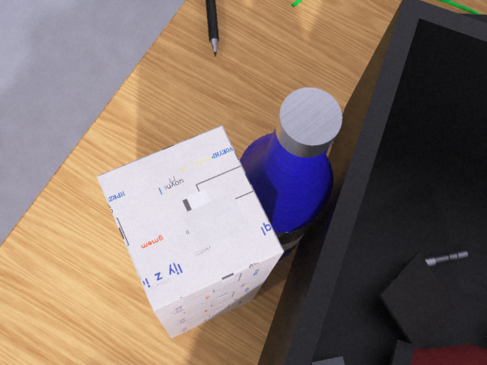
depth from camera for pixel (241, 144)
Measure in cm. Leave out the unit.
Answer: 54
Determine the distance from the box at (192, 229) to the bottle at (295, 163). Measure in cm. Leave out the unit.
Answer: 6
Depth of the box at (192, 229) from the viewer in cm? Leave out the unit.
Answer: 31
